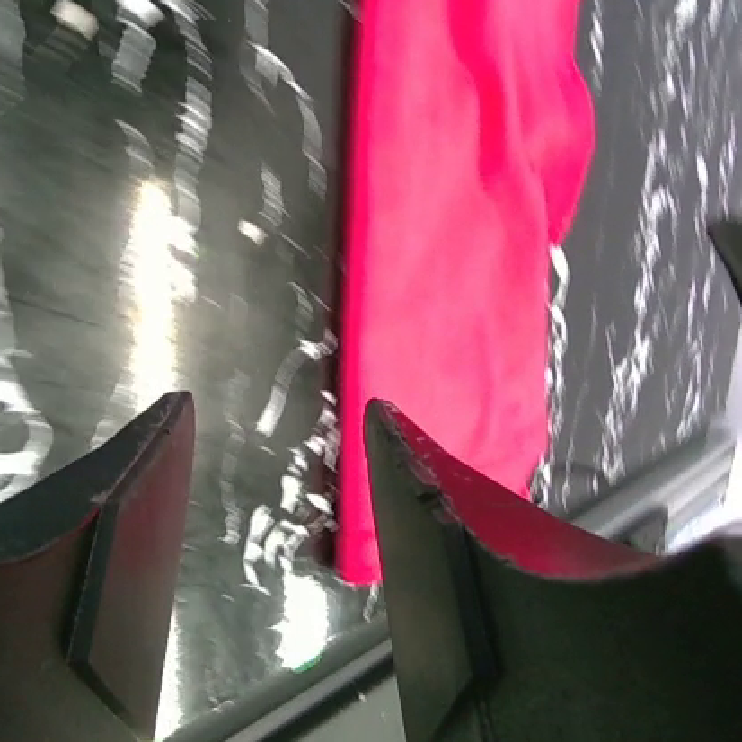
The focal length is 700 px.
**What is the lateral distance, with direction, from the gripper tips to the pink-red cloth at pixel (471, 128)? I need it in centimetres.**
Roughly 8.3cm right.

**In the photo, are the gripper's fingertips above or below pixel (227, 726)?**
The gripper's fingertips appear above pixel (227, 726) in the photo.

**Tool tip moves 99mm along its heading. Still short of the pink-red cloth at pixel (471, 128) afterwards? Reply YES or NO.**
YES

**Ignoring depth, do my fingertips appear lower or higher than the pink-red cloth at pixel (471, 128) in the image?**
The fingertips are lower in the image.

